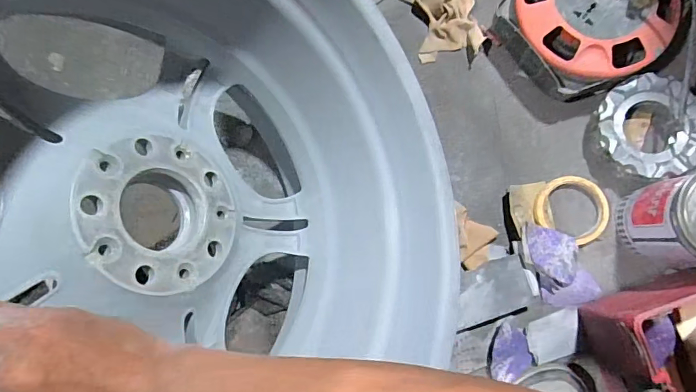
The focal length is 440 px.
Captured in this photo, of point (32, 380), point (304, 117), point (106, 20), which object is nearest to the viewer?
point (32, 380)

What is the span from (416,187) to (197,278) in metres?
0.235

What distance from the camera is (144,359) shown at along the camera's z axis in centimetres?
29.0

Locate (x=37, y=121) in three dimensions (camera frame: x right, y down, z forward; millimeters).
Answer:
(-247, -60, 364)

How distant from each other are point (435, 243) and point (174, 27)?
349mm

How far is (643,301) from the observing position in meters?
0.465

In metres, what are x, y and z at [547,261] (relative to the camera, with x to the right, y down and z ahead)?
(0.262, 0.086, 0.568)

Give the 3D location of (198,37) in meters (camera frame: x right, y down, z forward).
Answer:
(-0.160, -0.171, 0.479)

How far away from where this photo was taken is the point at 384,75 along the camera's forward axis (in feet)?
1.533

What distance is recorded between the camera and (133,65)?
67.7 centimetres

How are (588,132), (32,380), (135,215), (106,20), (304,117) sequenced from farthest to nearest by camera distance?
(135,215)
(588,132)
(304,117)
(106,20)
(32,380)

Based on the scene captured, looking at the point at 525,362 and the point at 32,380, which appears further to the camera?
the point at 525,362

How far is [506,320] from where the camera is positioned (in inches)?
22.48

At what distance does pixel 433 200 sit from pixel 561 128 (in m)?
0.265

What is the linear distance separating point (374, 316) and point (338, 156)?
0.188m

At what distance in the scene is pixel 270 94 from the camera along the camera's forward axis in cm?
51.8

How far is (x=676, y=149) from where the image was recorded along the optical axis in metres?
0.537

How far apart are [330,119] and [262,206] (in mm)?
129

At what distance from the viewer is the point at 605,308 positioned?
50.7 cm

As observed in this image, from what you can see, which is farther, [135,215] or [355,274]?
[135,215]

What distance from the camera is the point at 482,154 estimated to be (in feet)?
1.975

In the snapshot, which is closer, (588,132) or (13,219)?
(13,219)

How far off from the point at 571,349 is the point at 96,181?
57.4cm
